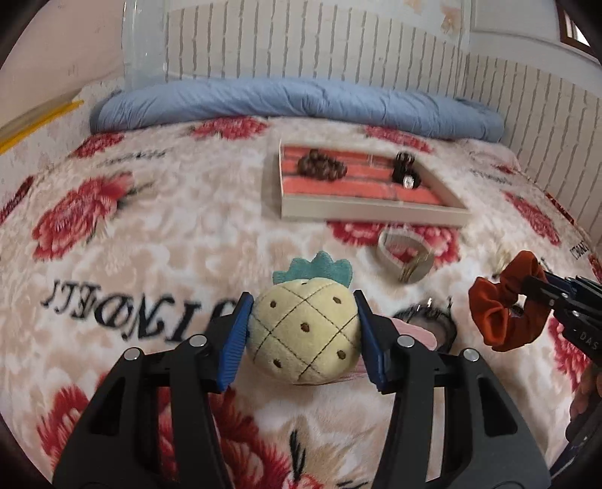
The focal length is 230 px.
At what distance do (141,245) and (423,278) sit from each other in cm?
35.2

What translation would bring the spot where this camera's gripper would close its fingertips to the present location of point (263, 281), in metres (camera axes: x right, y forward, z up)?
(-0.038, 0.100, -0.007)

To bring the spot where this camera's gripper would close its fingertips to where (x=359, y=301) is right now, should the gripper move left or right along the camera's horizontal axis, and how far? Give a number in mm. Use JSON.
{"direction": "right", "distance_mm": 29}

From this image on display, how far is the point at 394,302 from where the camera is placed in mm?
224

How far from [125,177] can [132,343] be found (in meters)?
0.378

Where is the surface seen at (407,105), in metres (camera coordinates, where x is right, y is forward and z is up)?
(0.455, 0.801, 0.572)

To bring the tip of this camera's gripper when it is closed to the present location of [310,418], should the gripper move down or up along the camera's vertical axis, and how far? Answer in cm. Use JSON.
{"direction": "down", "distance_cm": 9.4}

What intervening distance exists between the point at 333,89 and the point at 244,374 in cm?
96.5

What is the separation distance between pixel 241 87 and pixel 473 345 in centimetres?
95.9

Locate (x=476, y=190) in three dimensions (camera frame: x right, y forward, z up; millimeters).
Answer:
(471, 482, 130)

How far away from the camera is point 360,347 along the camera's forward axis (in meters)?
0.094

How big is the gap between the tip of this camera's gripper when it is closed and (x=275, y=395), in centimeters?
8.5

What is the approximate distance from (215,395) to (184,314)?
84mm

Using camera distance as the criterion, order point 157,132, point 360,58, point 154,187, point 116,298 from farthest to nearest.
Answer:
point 360,58
point 157,132
point 154,187
point 116,298

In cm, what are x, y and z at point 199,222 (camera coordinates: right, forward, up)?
(-13.3, 28.7, 2.3)

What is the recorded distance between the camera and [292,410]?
0.136 meters

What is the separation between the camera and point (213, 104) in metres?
0.696

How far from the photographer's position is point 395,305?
0.723 feet

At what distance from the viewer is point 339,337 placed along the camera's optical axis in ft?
0.298

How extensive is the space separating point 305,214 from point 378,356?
247mm

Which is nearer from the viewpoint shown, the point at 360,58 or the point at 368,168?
the point at 368,168

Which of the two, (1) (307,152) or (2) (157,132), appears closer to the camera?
(1) (307,152)

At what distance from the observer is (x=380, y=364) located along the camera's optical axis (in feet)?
0.218

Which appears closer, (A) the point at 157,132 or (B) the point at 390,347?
(B) the point at 390,347

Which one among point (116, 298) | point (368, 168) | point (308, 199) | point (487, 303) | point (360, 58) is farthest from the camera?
point (360, 58)

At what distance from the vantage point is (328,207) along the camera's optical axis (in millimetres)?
299

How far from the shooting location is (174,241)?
25.7 cm
